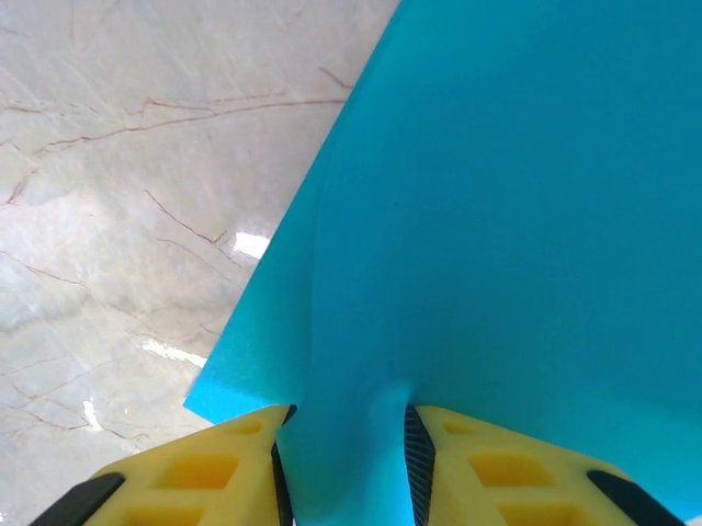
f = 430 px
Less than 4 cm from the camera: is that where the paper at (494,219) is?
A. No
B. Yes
A
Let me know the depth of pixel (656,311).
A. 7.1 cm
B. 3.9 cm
A
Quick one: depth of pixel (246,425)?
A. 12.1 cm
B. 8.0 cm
B
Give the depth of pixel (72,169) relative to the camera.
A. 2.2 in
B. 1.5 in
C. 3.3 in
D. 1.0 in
C
